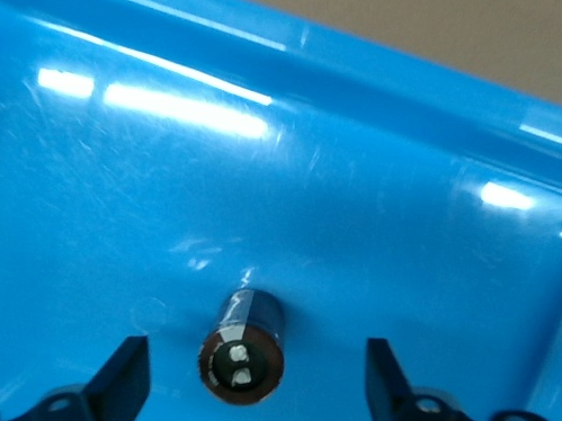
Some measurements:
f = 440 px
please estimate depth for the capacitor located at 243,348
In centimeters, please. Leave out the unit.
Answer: 14.9
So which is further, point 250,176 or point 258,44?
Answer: point 250,176
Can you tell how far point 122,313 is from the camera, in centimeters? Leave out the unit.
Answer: 19.2
